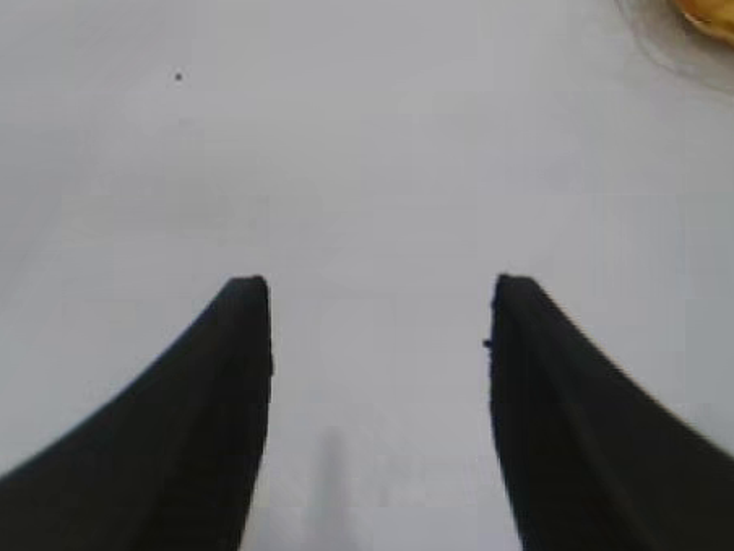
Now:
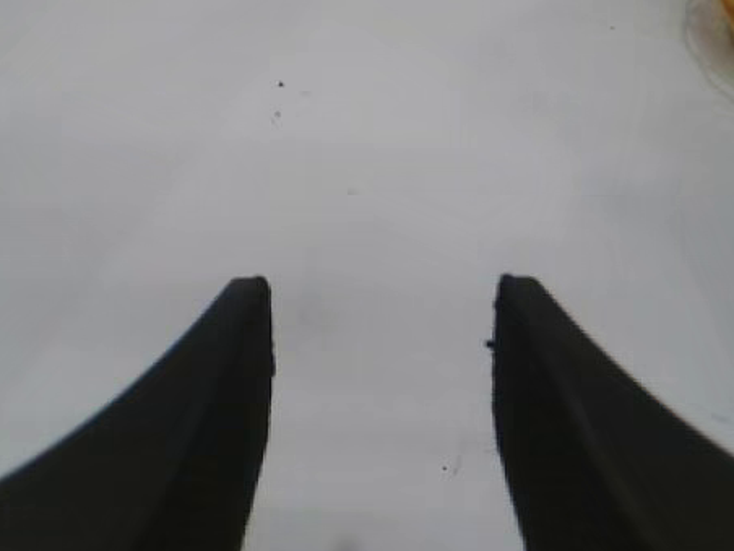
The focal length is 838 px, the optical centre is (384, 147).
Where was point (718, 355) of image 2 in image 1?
[650, 365]
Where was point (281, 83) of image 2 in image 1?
[178, 76]
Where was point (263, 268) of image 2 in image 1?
[167, 298]
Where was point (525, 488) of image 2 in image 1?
on the gripper
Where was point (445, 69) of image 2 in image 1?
[360, 48]
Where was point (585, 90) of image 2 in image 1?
[512, 66]
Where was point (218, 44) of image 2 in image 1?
[102, 29]
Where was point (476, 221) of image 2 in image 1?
[397, 228]
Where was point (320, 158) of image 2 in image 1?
[225, 163]
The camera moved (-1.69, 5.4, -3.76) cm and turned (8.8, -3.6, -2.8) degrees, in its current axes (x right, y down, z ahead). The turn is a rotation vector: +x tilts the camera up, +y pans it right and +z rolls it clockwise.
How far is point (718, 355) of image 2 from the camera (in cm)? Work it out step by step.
In image 1: (650, 365)
Lens distortion: small
Without the rotation = (650, 365) rotated by (-8.8, 3.6, 2.8) degrees = (711, 532)
Disparity in y = 532 - 355 = 177 px
Pixels from centre = 532 - 147 = 385 px
Depth = (focal length * move down - pixels from centre * move ahead) / disparity = (838 * 5.4 - 385 * (-3.76)) / 177 = (4525.2 - (-1447.6)) / 177 = 5972.8 / 177 = 33.7 cm
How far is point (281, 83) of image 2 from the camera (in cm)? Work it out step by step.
In image 1: (178, 76)
Lens distortion: small
Without the rotation = (178, 76) rotated by (-8.8, 3.6, 2.8) degrees = (234, 196)
Disparity in y = 196 - 83 = 113 px
Pixels from centre = 196 - 147 = 49 px
Depth = (focal length * move down - pixels from centre * move ahead) / disparity = (838 * 5.4 - 49 * (-3.76)) / 113 = (4525.2 - (-184.24)) / 113 = 4709.44 / 113 = 41.7 cm
